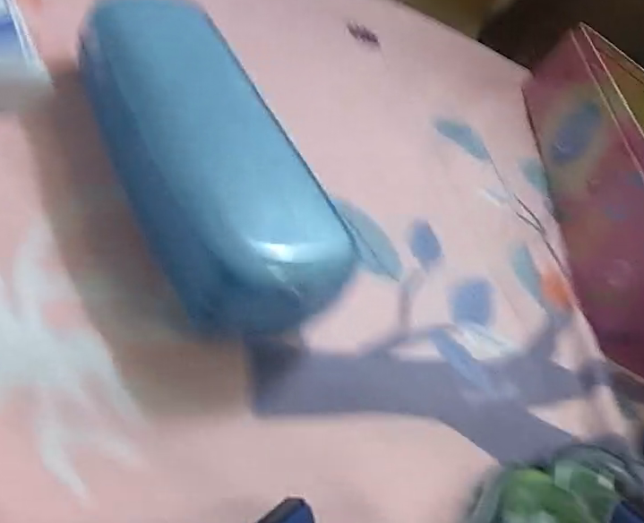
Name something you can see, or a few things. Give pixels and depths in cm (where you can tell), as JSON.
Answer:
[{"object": "blurred correction tape", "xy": [537, 520], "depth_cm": 16.9}, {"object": "blue glasses case", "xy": [206, 171]}]

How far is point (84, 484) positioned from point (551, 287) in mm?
224

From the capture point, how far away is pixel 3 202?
0.177 metres

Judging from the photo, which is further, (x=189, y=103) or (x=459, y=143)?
(x=459, y=143)

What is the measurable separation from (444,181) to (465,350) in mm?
106

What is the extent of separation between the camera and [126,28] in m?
0.207

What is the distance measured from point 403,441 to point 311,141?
139 mm

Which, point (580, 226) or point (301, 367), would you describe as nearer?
point (301, 367)

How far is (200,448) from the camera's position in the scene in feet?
0.510

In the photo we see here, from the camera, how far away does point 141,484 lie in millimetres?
141

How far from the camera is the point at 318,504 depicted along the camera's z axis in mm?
159

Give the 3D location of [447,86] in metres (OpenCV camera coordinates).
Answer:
(0.075, -0.112, 0.406)

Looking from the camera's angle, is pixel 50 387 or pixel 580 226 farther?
pixel 580 226

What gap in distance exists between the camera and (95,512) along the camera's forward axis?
131 mm

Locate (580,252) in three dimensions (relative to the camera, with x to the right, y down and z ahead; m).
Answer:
(0.130, -0.006, 0.320)

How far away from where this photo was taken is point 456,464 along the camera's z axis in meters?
0.190

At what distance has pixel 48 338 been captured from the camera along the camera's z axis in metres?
0.155

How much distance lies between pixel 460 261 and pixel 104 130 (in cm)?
14.9
